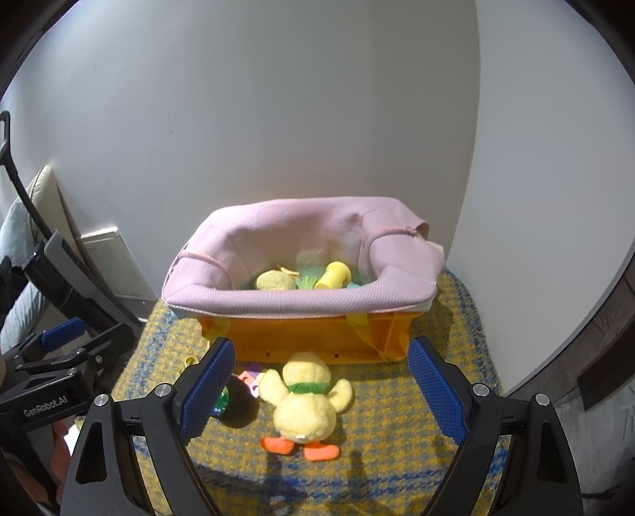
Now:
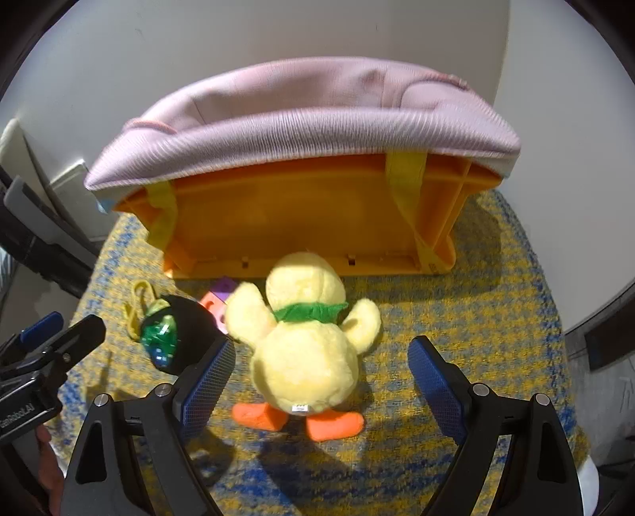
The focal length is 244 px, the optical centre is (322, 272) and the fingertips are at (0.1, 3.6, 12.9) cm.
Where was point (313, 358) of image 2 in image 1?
[307, 412]
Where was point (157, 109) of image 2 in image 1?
[204, 242]
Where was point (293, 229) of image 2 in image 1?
[299, 337]
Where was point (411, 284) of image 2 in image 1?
[375, 369]
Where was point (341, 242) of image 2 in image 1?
[330, 344]
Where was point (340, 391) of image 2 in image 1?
[321, 428]
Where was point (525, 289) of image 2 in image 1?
[466, 366]
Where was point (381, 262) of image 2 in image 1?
[355, 355]
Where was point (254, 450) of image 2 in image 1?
[271, 467]
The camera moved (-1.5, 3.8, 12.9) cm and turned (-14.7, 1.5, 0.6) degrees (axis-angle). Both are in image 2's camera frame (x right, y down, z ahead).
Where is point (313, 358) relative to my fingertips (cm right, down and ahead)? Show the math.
In image 1: (307, 412)
Lens distortion: too large to triangulate
Estimated depth ≈ 12.7 cm
Right of the camera ≈ -0.5 cm
Down from the camera ≈ 4.7 cm
Offset = (right, down, depth) − fingertips = (-0.5, 4.7, 12.7) − (0.1, 3.6, 12.9) = (-0.6, 1.1, -0.2) cm
Would closing now pinch that exact spot? yes
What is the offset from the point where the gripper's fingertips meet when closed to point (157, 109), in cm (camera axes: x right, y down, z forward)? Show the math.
In image 1: (204, 242)
Lens distortion: too large to triangulate
Estimated depth ≈ 15.1 cm
Right of the camera ≈ -15.7 cm
Down from the camera ≈ -15.6 cm
Offset = (right, down, depth) − fingertips = (-15.7, -15.6, 15.1) − (0.1, 3.6, 12.9) = (-15.8, -19.2, 2.2) cm
Would closing now pinch that exact spot? no
